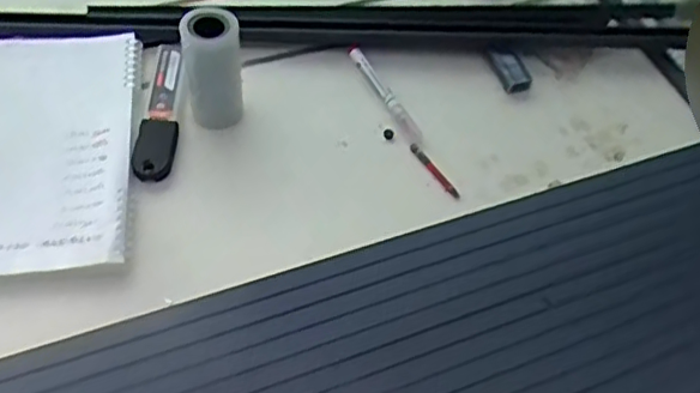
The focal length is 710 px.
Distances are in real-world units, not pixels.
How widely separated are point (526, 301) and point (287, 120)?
10.75 inches

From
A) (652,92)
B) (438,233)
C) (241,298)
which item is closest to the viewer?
(241,298)

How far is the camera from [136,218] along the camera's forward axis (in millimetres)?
582

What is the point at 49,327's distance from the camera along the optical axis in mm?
521

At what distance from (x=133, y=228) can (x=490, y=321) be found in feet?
0.978

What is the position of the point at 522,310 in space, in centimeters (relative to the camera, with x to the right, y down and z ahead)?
(14.0, 9.3, 57.7)

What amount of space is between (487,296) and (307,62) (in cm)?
28.1

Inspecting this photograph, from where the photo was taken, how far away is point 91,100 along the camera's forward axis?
63.7cm

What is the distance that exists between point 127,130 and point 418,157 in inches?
10.23

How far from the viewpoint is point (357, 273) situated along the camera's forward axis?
0.606 meters

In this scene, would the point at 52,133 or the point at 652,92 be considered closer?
the point at 52,133

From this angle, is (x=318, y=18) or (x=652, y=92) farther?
(x=318, y=18)

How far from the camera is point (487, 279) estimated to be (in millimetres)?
597

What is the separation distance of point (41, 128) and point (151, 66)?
4.55 inches

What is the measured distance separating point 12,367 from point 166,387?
11.0 centimetres

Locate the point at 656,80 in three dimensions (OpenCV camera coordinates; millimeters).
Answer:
(321, -121, 743)

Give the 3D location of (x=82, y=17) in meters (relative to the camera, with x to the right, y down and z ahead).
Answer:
(-0.267, -0.178, 0.706)

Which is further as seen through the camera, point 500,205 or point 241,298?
point 500,205

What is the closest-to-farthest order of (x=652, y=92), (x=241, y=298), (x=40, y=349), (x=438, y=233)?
1. (x=40, y=349)
2. (x=241, y=298)
3. (x=438, y=233)
4. (x=652, y=92)

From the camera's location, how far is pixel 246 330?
55.8 cm

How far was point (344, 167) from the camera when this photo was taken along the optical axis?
65.7 cm

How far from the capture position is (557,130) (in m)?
0.698

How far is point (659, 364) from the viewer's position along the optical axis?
1.744 ft
